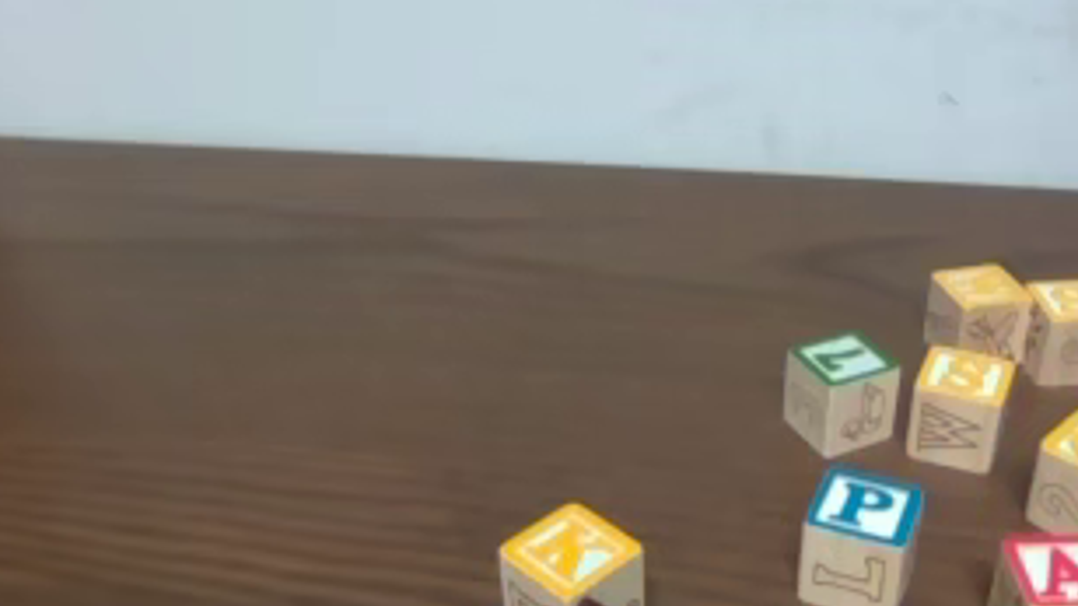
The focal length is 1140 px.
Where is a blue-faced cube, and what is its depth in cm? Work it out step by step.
Pixel: (862, 523)
Edge pixels: (807, 532), (913, 557)
Size in pixels = sqrt((913 - 807)**2 + (557 - 532)**2) = 109 px
True size ~ 3.0 cm
Distance = focal length * true size / size in pixels = 1140 * 3.0 / 109 = 31.4 cm
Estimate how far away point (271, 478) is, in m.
0.396
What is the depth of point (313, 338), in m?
0.477
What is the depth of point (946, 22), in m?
0.560
